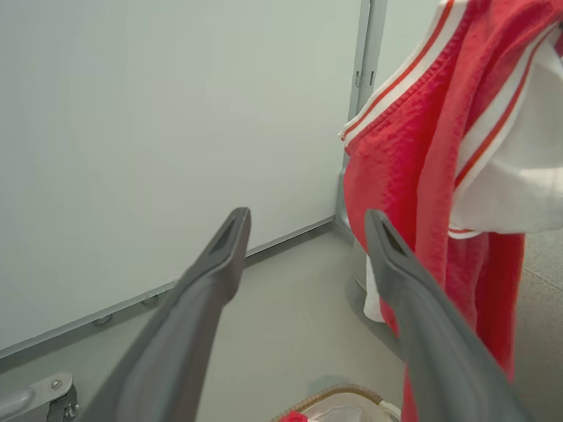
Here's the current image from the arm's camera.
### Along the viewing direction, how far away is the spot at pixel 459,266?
I'd say 175 millimetres.

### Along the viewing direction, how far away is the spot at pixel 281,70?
I'd say 574 millimetres.

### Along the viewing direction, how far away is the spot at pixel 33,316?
I'd say 535 millimetres.

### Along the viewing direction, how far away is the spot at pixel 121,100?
I'd say 451 millimetres.

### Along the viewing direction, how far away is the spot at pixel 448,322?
I'd say 63 millimetres.

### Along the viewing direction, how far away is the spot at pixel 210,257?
I'd say 83 millimetres.

